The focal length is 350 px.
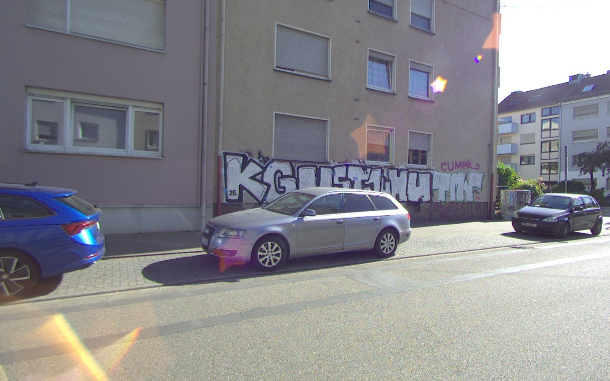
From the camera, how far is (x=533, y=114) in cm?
4561

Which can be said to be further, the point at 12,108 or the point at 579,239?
the point at 579,239

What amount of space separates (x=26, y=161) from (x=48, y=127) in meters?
4.66

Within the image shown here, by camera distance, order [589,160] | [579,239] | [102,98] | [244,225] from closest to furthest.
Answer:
[244,225] → [102,98] → [579,239] → [589,160]

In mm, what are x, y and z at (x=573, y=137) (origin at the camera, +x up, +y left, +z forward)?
(6308, -32914, 41555)

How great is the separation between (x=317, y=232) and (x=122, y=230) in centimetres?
558

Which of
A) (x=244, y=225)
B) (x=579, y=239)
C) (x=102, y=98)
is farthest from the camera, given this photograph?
(x=579, y=239)

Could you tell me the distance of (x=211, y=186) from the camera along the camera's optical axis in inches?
406

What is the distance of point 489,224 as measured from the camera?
44.9ft

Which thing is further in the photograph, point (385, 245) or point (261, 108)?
point (261, 108)

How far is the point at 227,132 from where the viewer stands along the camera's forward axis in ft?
34.4

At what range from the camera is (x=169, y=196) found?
974cm

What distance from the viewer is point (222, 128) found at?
1043 centimetres

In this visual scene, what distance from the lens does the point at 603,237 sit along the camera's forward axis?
1103 centimetres

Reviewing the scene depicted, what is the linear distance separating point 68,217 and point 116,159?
4.37m

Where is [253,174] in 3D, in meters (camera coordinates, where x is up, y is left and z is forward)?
(0.46, 1.59, 10.81)

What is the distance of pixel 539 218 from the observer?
37.1 feet

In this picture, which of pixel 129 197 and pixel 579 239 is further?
pixel 579 239

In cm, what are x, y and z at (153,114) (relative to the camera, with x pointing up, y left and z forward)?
(200, 411, 970)

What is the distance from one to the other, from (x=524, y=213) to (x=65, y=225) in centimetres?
1288

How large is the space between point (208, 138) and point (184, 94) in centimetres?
131

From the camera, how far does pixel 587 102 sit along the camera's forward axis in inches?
1586

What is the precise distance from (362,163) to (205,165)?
566 centimetres
